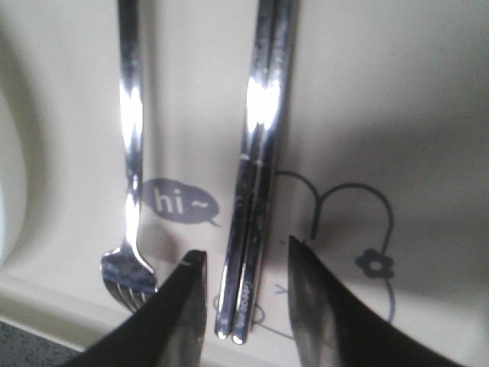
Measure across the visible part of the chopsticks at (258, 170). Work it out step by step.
Actual size ≈ 1.2 cm
Edge pixels: (238, 168), (273, 173)
Size in the image = sqrt((273 - 238)^2 + (173 - 168)^2) = 35 px
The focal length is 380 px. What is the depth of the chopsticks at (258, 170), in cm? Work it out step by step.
Depth = focal length * actual size / size in the image = 380 * 1.2 / 35 = 13.0 cm
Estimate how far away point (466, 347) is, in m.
0.122
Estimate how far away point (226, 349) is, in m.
0.164
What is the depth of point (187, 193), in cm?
13.7
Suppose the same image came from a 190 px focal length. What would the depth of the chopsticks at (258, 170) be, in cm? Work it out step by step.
Depth = focal length * actual size / size in the image = 190 * 1.2 / 35 = 6.5 cm
